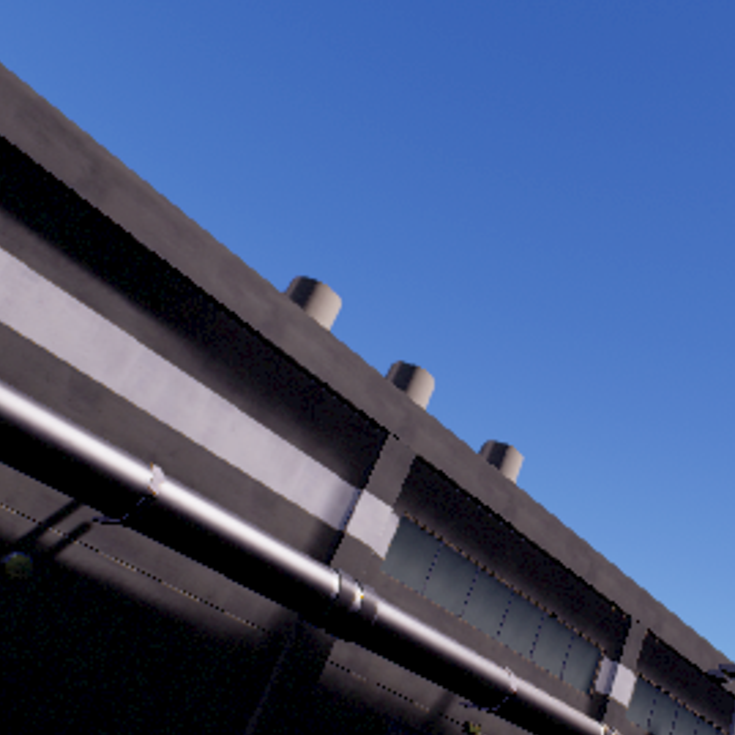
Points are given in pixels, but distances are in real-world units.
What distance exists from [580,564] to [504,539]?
9.96 ft

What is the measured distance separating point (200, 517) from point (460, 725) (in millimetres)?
9488

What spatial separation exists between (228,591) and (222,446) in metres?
2.81

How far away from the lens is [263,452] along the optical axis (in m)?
18.3

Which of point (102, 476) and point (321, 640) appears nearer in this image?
point (102, 476)

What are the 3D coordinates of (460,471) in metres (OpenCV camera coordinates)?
(2.39, 2.63, 21.22)

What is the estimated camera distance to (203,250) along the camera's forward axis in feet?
58.0

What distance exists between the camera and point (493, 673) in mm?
19705

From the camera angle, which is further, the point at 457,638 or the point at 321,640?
the point at 457,638

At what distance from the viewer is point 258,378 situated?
18.4 metres

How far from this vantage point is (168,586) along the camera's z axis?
16.8 meters

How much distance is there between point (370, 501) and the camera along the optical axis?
19.5 meters

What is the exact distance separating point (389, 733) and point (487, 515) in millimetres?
5827

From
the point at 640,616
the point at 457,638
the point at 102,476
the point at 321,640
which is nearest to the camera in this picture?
the point at 102,476

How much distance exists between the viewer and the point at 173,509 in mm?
15451

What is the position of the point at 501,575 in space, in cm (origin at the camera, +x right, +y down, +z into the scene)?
(357, 550, 2219)

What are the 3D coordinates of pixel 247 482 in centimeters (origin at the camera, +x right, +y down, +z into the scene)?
(-219, 238, 1804)

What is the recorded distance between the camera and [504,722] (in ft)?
71.4

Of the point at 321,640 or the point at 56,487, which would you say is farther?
the point at 321,640

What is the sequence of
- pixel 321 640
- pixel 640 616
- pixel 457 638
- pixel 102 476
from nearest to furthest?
pixel 102 476, pixel 321 640, pixel 457 638, pixel 640 616

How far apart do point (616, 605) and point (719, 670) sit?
5.26 metres

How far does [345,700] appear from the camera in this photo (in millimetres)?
18907

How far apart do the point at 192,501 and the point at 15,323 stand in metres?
3.96
